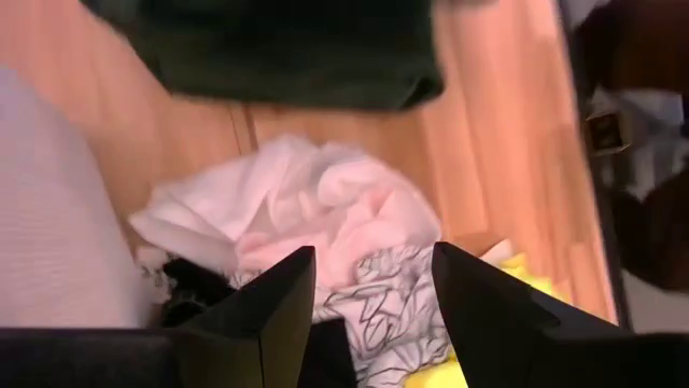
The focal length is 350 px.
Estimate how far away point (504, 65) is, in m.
0.389
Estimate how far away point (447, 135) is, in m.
0.370
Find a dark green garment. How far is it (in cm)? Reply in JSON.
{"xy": [307, 53], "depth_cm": 31.1}
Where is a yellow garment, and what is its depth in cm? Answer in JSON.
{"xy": [446, 371], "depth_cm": 28.2}
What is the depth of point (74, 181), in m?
0.220
